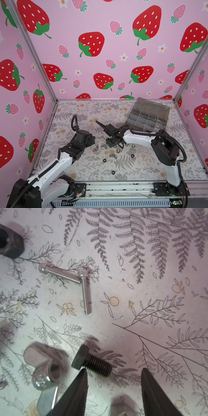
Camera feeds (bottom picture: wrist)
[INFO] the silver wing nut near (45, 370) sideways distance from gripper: 6 cm to the left
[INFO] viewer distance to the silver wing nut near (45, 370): 9 cm
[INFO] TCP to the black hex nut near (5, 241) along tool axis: 5 cm
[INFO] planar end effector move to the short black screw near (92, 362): 2 cm to the left, 1 cm up
